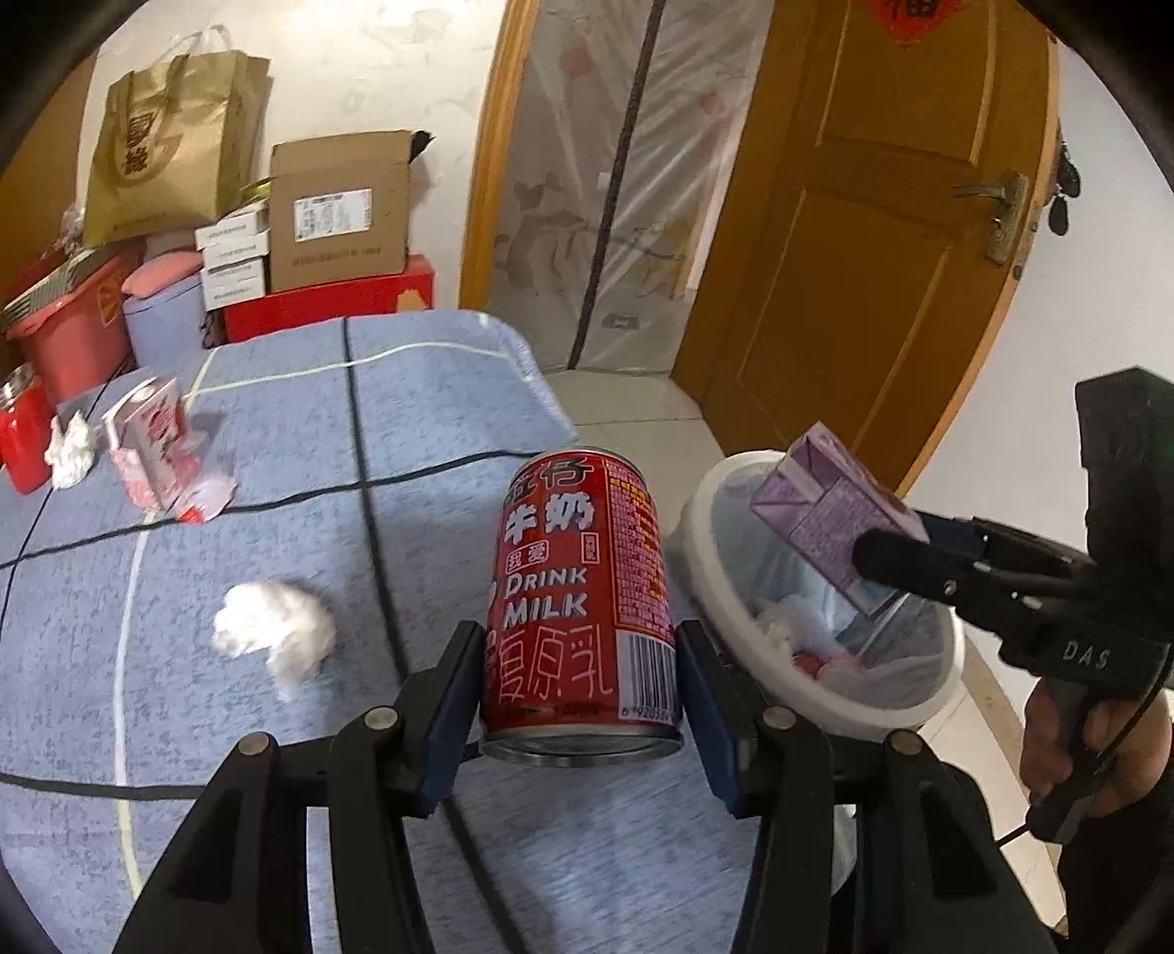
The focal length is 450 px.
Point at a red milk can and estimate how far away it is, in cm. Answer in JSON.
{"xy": [579, 601], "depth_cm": 10.2}
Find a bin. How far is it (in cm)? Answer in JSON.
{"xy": [742, 646], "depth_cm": 21.5}
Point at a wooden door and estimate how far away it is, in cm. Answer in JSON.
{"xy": [880, 219], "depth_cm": 61.6}
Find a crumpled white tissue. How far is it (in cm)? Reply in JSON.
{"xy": [274, 635], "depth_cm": 13.9}
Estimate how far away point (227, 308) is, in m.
0.538
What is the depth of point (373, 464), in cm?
26.0
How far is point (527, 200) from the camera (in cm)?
101.6
